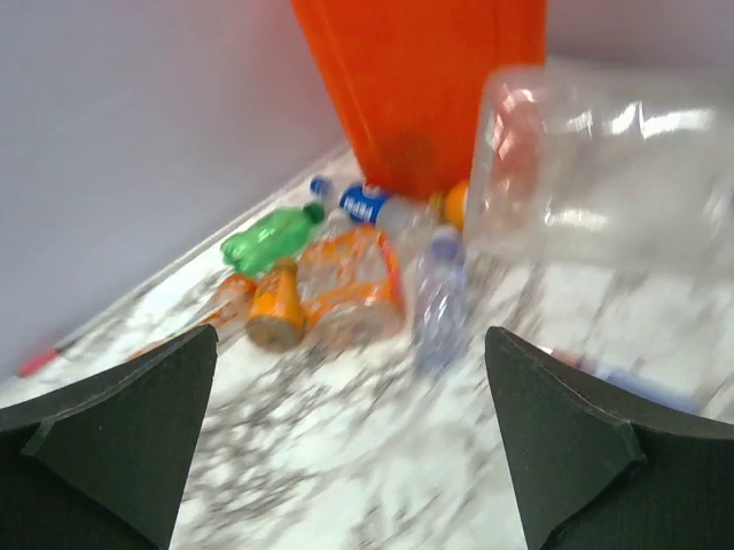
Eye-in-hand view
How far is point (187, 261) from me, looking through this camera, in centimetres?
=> 72.3 cm.
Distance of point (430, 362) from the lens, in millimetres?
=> 472 mm.
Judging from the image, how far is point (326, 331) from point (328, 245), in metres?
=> 0.128 m.
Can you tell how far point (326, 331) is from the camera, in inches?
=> 19.1 in.
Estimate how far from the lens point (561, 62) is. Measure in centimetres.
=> 79.0 cm.
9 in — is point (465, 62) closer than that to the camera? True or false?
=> False.
